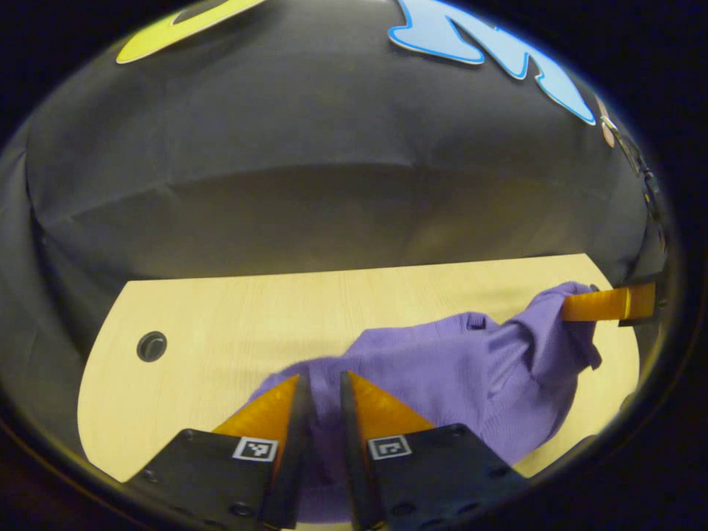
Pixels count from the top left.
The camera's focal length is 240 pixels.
- How far into the scene is the surface at (x=420, y=307), counting from the camera? Reply in plain English.
- Depth: 328 mm.
- How far into the scene is the surface at (x=465, y=285), counting from the camera? Reply in plain English.
- Depth: 365 mm.
- How far into the scene is the surface at (x=286, y=265), counting from the camera? Reply in plain English.
- Depth: 361 mm.
- How far into the scene is the surface at (x=191, y=416), counting from the camera? Reply in plain English.
- Depth: 165 mm.
- How far into the scene is the surface at (x=397, y=335), counting from the camera? Reply in plain English.
- Depth: 275 mm.
